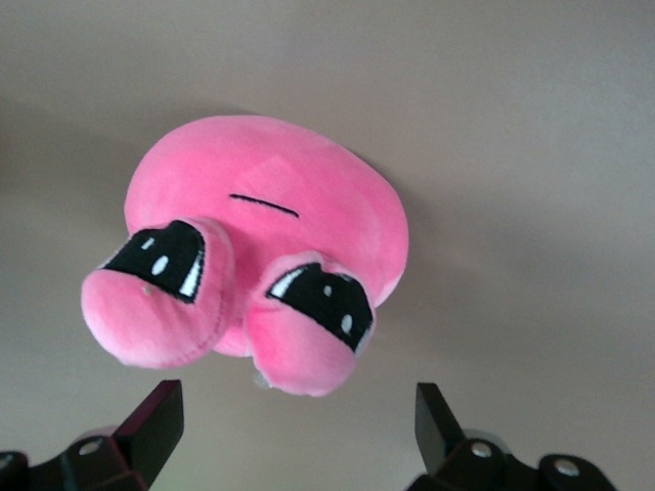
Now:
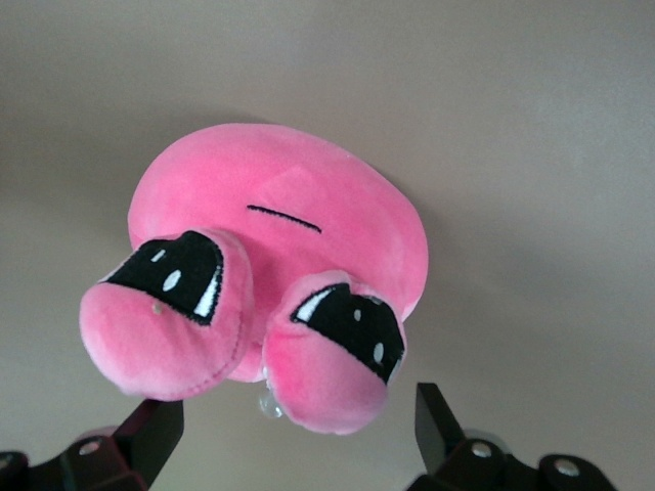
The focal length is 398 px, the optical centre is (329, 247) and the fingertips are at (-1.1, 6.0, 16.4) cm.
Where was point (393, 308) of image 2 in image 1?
[363, 284]
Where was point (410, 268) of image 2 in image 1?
[389, 248]
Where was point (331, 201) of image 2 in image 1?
[308, 187]
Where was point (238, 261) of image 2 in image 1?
[219, 246]
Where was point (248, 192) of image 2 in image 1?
[230, 182]
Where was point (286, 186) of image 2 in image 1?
[265, 175]
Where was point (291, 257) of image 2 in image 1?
[270, 241]
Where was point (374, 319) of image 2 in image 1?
[343, 294]
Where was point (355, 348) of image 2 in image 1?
[324, 319]
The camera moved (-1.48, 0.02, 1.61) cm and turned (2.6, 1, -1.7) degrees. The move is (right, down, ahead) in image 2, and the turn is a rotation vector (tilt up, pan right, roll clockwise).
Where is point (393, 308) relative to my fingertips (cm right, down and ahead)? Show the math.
Same point in image 1: (363, 284)
Lens distortion: small
Without the rotation = (363, 284) rotated by (-2.6, -1, 1.7) degrees = (355, 303)
Disparity in x = 355 - 393 = -38 px
Pixels from centre = 355 - 329 = 26 px
Depth = (focal length * move right - pixels from centre * move ahead) / disparity = (398 * (-1.48) - 26 * 1.61) / (-38) = (-589.04 - 41.86) / (-38) = -630.9 / (-38) = 16.6 cm
Right of the camera = (x - centre x) * depth / focal length = (393 - 329) * 16.6 / 398 = 2.7 cm
Down from the camera = (y - centre y) * depth / focal length = (308 - 247) * 16.6 / 398 = 2.5 cm
Offset = (right, down, depth) - fingertips = (2.7, 2.5, 16.6) - (-1.1, 6.0, 16.4) = (3.8, -3.5, 0.2) cm
Between the fingers? no
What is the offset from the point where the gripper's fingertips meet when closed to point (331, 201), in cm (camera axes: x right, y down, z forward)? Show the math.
Same point in image 1: (308, 187)
Lens distortion: small
Without the rotation = (308, 187) rotated by (-2.6, -1, 1.7) degrees = (303, 205)
Disparity in x = 303 - 331 = -28 px
Pixels from centre = 303 - 329 = -26 px
Depth = (focal length * move right - pixels from centre * move ahead) / disparity = (398 * (-1.48) - (-26) * 1.61) / (-28) = (-589.04 - (-41.86)) / (-28) = -547.18 / (-28) = 19.5 cm
Right of the camera = (x - centre x) * depth / focal length = (331 - 329) * 19.5 / 398 = 0.1 cm
Down from the camera = (y - centre y) * depth / focal length = (201 - 247) * 19.5 / 398 = -2.3 cm
Offset = (right, down, depth) - fingertips = (0.1, -2.3, 19.5) - (-1.1, 6.0, 16.4) = (1.2, -8.3, 3.1) cm
Between the fingers? no
